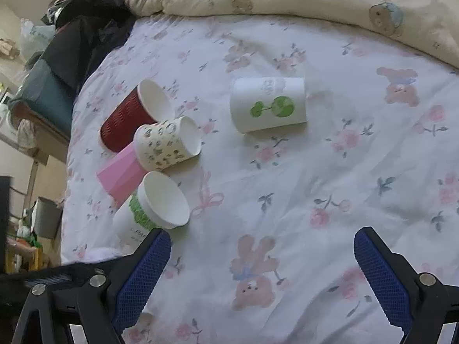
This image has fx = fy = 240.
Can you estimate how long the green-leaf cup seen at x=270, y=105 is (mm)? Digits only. 83
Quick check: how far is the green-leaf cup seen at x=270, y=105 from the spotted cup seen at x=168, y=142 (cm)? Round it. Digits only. 13
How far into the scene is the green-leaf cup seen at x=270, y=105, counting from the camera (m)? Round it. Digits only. 0.25
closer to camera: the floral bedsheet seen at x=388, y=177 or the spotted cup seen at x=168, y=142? floral bedsheet
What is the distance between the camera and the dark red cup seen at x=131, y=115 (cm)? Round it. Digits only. 31
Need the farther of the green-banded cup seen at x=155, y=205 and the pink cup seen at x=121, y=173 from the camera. pink cup
